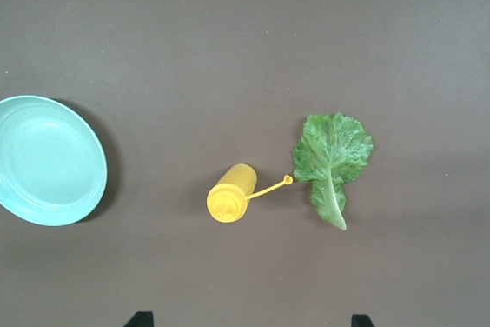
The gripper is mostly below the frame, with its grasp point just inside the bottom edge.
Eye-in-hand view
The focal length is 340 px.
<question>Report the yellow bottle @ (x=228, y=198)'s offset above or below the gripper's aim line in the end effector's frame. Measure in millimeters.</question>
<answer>Up by 36 mm.</answer>
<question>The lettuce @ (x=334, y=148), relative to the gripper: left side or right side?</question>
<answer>Right.</answer>
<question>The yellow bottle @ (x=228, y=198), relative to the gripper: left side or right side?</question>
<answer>Left.</answer>
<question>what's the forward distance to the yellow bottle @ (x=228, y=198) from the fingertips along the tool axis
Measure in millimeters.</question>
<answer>221 mm.</answer>
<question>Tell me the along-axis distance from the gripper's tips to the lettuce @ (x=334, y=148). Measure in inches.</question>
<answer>13.4 in.</answer>
